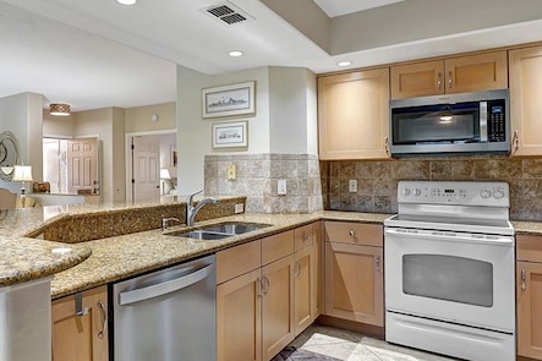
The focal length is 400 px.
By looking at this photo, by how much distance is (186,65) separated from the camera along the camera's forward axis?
10.4 ft

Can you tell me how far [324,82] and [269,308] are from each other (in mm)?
2029

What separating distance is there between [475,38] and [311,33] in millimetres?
1049

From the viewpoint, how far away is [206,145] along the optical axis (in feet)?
11.5

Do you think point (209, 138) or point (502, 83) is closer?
point (502, 83)

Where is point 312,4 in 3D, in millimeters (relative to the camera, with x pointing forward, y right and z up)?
(2793, 267, 1179)

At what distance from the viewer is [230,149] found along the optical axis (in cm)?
341

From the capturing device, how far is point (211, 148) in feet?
11.5

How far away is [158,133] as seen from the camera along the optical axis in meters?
7.09

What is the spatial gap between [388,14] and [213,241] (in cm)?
204

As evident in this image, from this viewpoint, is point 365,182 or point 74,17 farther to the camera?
point 365,182

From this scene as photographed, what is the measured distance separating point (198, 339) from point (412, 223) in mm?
1777

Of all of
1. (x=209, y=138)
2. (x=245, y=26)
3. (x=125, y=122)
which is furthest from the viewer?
(x=125, y=122)

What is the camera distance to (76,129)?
7.57m

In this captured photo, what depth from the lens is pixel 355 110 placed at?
3409 millimetres

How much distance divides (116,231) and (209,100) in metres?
1.69

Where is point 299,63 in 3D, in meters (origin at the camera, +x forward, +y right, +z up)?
(3.22, 0.21, 0.91)

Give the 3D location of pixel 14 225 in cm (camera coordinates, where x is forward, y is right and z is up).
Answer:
(146, -101, -18)

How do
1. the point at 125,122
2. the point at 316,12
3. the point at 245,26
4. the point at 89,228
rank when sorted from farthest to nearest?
the point at 125,122
the point at 316,12
the point at 245,26
the point at 89,228

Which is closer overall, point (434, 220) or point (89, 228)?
point (89, 228)

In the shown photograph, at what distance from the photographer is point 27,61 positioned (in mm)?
4329

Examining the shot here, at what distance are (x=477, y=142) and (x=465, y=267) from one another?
0.86 m

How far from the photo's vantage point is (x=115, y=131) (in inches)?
281
